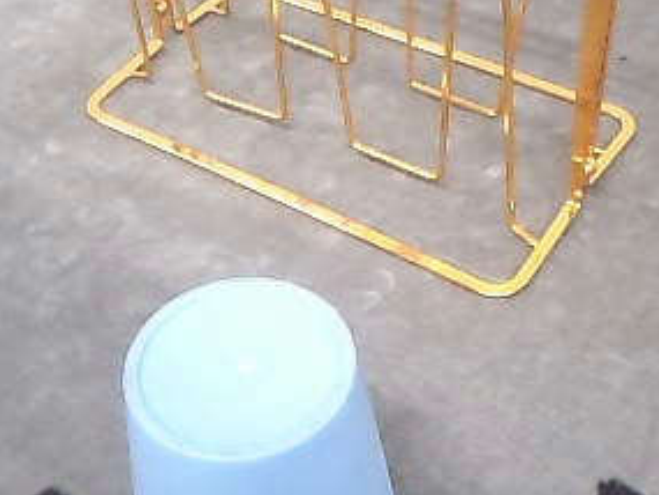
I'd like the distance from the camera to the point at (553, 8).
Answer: 53.3 cm
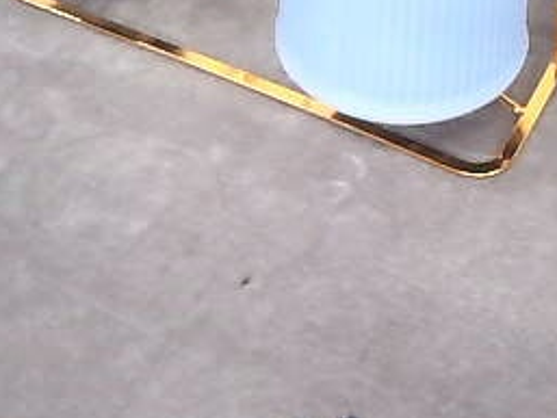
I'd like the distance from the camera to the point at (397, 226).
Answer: 32.5 cm
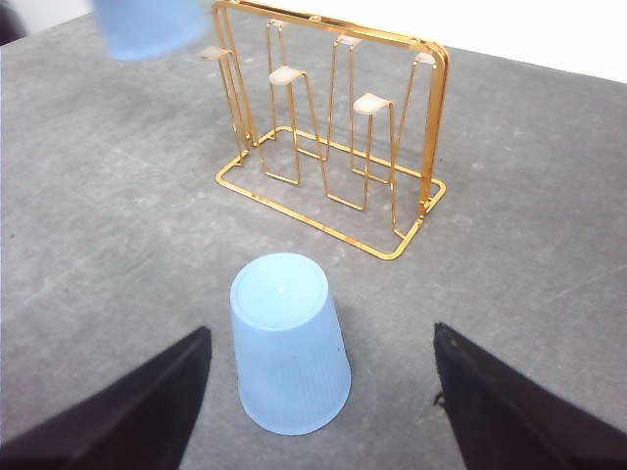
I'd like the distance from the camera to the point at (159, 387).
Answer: 9.1 cm
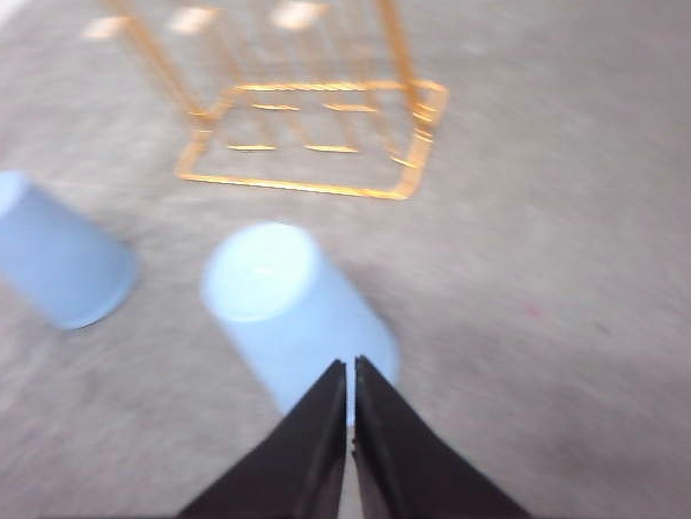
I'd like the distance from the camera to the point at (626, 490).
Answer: 24.6 cm
